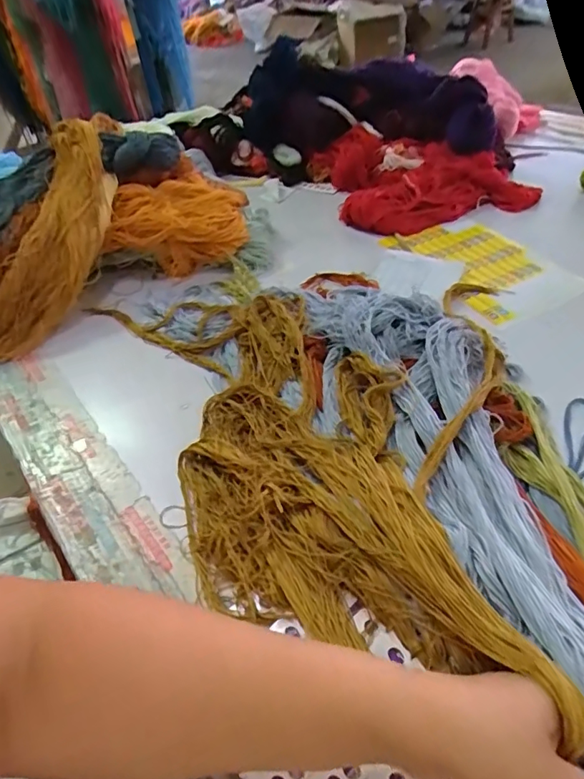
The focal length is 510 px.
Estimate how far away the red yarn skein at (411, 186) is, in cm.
86.1
